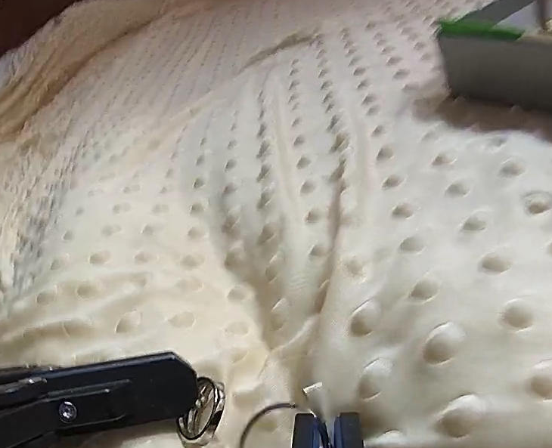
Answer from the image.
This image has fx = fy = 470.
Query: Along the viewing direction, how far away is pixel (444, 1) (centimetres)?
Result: About 35.3 centimetres.
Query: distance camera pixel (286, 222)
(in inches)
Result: It's about 7.6 inches away.
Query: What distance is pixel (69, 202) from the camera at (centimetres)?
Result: Its depth is about 25.5 centimetres.
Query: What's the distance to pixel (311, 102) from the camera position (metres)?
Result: The depth is 0.274 metres.
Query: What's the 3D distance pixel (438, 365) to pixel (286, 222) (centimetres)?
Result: I get 9.9 centimetres.
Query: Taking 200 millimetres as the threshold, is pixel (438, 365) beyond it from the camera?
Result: no
